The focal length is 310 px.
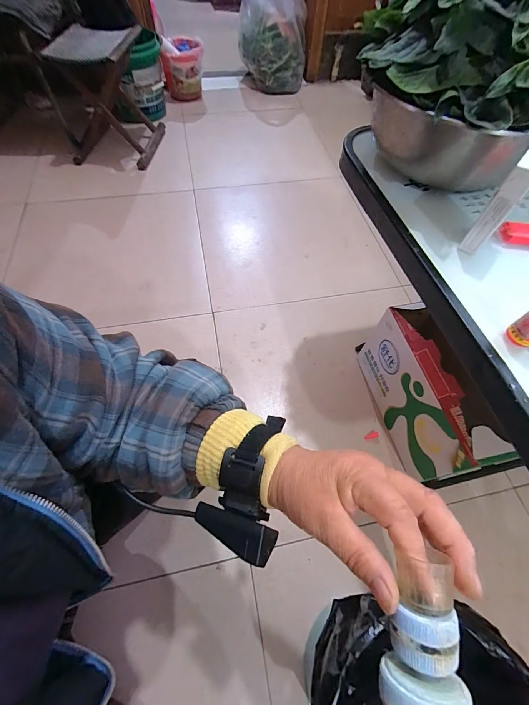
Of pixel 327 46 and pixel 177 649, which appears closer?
pixel 177 649

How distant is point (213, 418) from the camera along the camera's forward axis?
0.921 feet

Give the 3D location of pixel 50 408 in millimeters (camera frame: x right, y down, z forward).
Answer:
(-153, 40, 221)

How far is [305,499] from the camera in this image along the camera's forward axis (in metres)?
0.213

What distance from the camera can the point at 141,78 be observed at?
132.9cm

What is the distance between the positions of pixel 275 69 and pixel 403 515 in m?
2.119

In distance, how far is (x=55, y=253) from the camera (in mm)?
1055

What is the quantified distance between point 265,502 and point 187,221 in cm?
108.0

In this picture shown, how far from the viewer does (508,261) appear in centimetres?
36.6

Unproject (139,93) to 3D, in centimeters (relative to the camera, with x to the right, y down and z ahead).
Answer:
(-54.5, -112.8, 134.2)

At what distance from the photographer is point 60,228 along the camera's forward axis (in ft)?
3.487

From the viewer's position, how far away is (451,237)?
38.9cm

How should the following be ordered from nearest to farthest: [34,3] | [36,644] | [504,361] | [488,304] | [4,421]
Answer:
[4,421], [36,644], [504,361], [488,304], [34,3]

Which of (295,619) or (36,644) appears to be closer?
(36,644)

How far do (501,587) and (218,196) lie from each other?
4.605 ft

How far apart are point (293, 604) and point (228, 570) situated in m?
0.133

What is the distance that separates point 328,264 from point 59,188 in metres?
1.085

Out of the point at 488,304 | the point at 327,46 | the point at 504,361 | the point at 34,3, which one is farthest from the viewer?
the point at 327,46

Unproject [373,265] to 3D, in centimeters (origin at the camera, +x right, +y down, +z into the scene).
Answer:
(36.3, -29.2, 102.8)

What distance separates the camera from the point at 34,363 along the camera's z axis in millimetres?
198

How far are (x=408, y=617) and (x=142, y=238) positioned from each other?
1.158m

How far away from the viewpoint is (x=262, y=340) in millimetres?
862

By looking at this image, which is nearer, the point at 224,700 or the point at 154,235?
the point at 224,700
